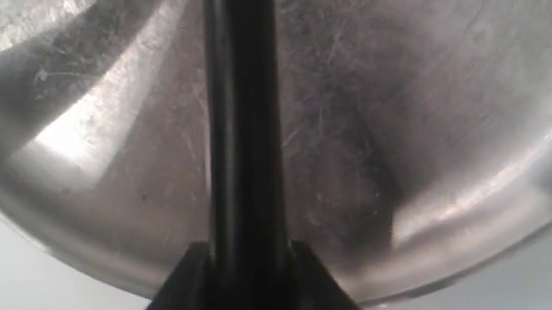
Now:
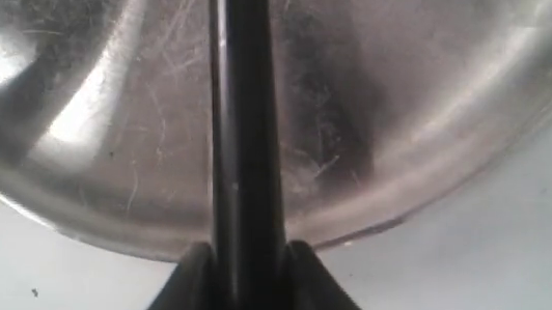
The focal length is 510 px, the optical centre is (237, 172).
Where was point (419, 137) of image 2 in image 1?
[464, 206]
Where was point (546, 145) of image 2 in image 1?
out of view
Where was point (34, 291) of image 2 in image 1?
out of view
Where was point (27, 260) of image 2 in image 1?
[58, 295]
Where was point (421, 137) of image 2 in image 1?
[466, 206]
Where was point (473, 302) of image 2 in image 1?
out of view
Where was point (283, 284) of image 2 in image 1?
on the gripper
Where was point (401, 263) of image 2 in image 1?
out of view
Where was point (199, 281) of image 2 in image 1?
on the gripper
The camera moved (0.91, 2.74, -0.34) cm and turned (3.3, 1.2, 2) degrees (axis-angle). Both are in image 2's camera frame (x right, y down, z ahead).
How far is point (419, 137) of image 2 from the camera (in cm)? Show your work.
In image 1: (464, 206)
Lens distortion: small
With the camera's turn undone = (464, 206) rotated by (-3.3, -1.2, -2) degrees = (454, 227)
Shift in y = 227 - 137 = 90 px
Pixels from centre = 227 - 172 = 55 px
Depth = (focal length * move down - pixels from centre * move ahead) / shift = (510 * 2.74 - 55 * (-0.34)) / 90 = (1397.4 - (-18.7)) / 90 = 1416.1 / 90 = 15.7 cm
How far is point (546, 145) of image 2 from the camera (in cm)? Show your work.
In image 1: out of view, so can't triangulate
Depth ≈ 15.5 cm
